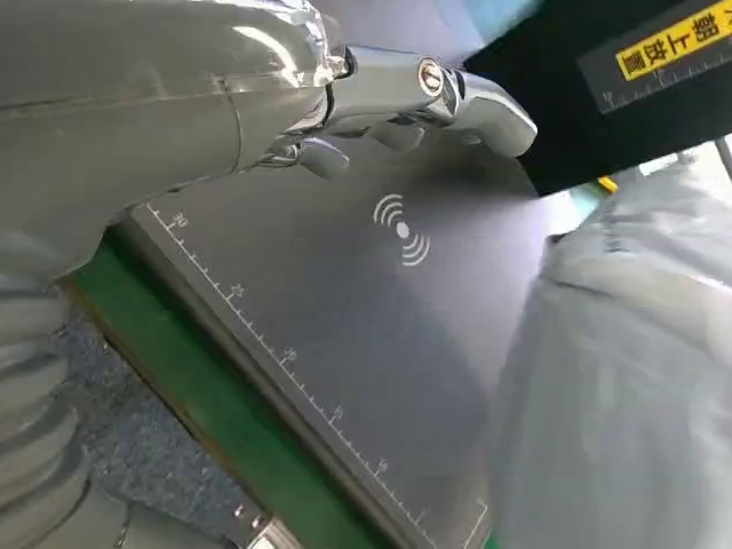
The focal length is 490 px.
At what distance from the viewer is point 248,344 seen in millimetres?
269

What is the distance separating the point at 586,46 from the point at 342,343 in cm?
27.2

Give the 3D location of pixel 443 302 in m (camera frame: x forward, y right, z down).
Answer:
(0.347, 0.056, 0.020)

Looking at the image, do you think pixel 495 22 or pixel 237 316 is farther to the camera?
pixel 495 22

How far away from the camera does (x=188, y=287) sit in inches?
10.22

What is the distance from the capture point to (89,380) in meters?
0.88

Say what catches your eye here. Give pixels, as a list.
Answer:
- parcel (698,379)

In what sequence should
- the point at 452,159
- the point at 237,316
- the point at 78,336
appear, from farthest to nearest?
the point at 78,336 > the point at 452,159 > the point at 237,316

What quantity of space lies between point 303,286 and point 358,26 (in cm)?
19.7

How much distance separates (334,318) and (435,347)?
8.0 cm

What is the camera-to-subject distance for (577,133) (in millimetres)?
374

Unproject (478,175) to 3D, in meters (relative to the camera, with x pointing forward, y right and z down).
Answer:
(0.393, 0.092, -0.081)

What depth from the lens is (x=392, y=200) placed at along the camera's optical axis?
13.39 inches

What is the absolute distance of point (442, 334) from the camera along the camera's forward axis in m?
0.34

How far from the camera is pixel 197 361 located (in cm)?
27.6

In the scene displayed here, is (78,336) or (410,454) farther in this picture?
(78,336)

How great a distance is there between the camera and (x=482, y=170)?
0.40 metres

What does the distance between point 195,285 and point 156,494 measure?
791 mm
